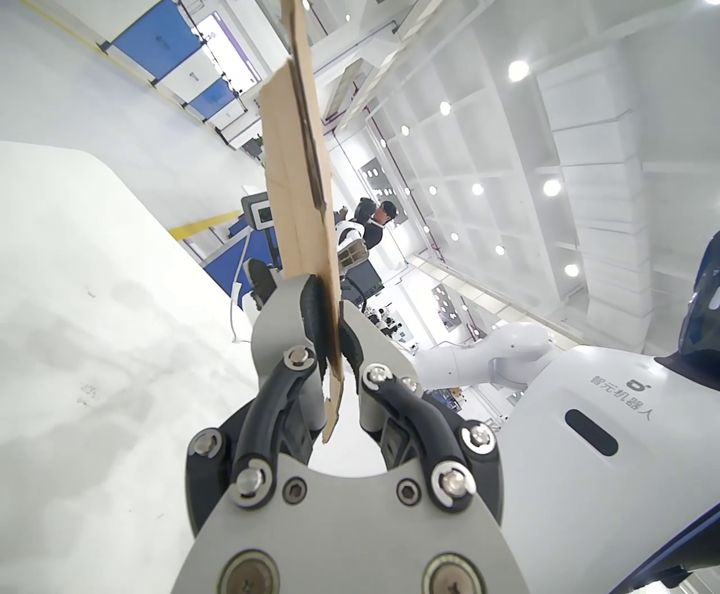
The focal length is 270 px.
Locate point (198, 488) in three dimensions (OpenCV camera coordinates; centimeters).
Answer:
(-3.7, 4.5, 6.4)

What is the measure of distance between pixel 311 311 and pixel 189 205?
10.612ft

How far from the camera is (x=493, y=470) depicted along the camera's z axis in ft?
0.220

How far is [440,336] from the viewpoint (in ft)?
21.587

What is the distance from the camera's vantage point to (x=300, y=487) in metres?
0.062

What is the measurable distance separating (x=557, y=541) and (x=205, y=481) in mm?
416

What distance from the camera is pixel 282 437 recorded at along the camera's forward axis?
0.075 metres

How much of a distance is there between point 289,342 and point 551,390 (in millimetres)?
441

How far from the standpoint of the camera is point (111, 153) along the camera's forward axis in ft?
6.402

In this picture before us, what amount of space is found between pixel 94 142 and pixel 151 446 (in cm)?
263.9

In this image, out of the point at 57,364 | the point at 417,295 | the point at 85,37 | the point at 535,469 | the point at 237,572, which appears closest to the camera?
the point at 237,572

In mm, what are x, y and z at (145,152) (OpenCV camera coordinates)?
(-1983, -1475, 2483)

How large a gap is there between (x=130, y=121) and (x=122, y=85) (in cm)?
82.7

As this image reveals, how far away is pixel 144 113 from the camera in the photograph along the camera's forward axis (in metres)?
2.947

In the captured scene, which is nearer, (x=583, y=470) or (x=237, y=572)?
(x=237, y=572)

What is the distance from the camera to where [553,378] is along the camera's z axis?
0.392 m

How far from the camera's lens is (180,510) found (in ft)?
0.860

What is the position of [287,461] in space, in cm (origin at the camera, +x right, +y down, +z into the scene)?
(-1.5, 3.9, 6.5)

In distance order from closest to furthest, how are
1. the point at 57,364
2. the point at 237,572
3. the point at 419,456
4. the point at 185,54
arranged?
the point at 237,572 → the point at 419,456 → the point at 57,364 → the point at 185,54

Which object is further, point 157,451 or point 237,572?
point 157,451

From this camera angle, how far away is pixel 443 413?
0.268 ft

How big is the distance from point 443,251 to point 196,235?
5.664 metres

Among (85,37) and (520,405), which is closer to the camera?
(520,405)
